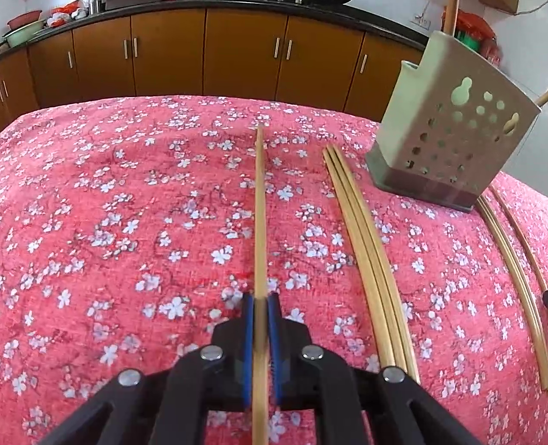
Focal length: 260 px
- Work out how far the grey perforated utensil holder at pixel (452,130) is from the camera's viewpoint. Reply in plain English.
- From the viewpoint of this photo, the grey perforated utensil holder at pixel (452,130) is 164 millimeters away.
- What's the distance to the bamboo chopstick at pixel (260,216) from the camera position? Reply in plain English.
- Relative to the camera, the bamboo chopstick at pixel (260,216) sits at a depth of 159 millimeters.
- Which is at less depth: pixel (325,425) or pixel (65,329)? Reply in plain English.
- Looking at pixel (325,425) and pixel (65,329), what sits nearer the lens is pixel (325,425).
- Identify whichever of pixel (351,310) and pixel (243,222) lies farther from the camera. Reply in plain English.
- In this photo, of pixel (351,310) and pixel (243,222), the more distant one is pixel (243,222).
